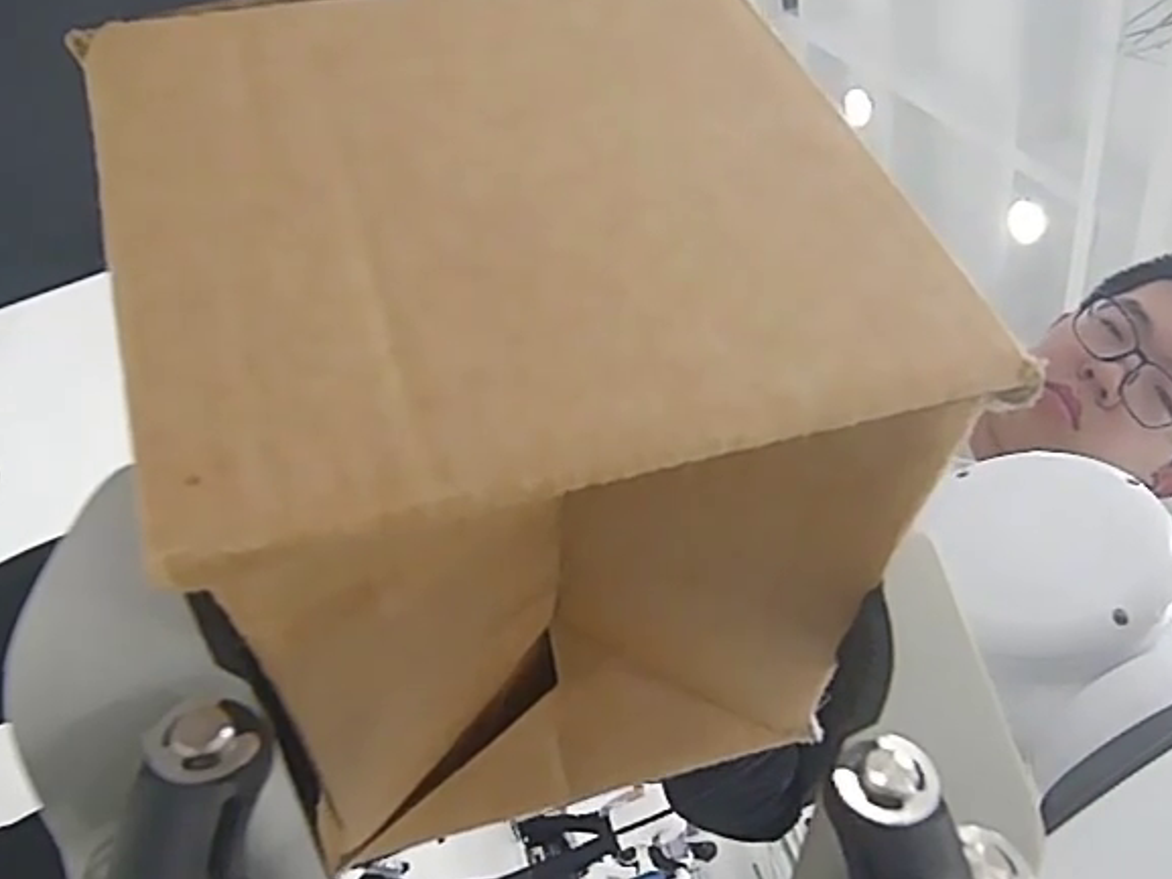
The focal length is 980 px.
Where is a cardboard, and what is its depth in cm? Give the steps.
Location: (551, 372)
Opposite edges: (136, 465), (958, 271)
Apparent span = sqrt((958 - 136)**2 + (465 - 271)**2) = 845 px
Real span ~ 7.6 cm
Depth = focal length * real span / apparent span = 980 * 7.6 / 845 = 8.8 cm
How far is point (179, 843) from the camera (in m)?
0.079
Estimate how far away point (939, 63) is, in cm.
517.1
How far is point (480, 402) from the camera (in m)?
0.082
